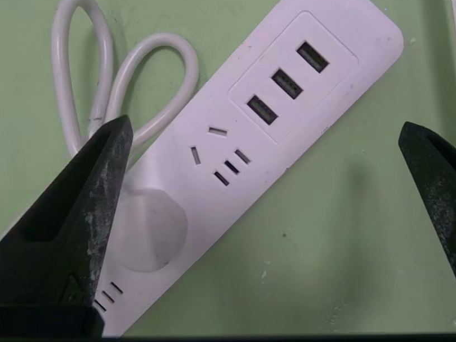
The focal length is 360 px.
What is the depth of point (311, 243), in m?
0.18
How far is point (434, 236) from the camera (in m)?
0.17
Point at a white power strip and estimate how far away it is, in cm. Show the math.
Location: (322, 46)
Opposite edges: (181, 111), (263, 193)
Size in the image = √((263 − 181)² + (193 − 111)²) = 116 px
True size ≈ 4.8 cm
Distance = focal length × true size / size in the image = 360 × 4.8 / 116 = 14.9 cm
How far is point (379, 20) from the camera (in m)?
0.13
